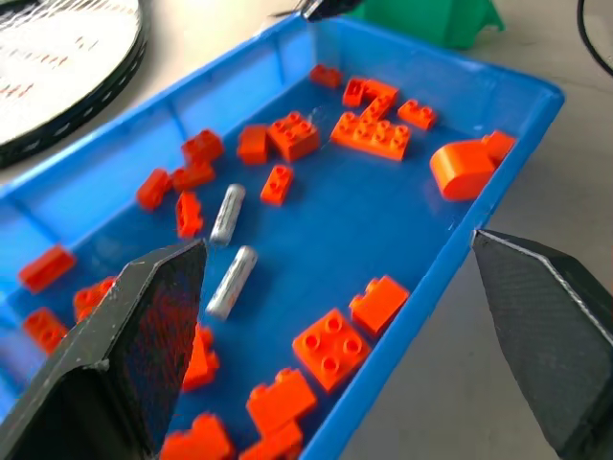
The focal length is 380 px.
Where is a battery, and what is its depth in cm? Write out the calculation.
Pixel: (226, 294)
Endpoints: (215, 315), (252, 248)
Apparent size = sqrt((252 - 215)^2 + (315 - 248)^2) = 77 px
Actual size ≈ 4.4 cm
Distance from the camera = focal length * actual size / apparent size = 380 * 4.4 / 77 = 21.7 cm
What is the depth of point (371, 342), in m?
0.201
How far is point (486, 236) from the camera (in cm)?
9.7
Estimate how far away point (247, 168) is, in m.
0.279
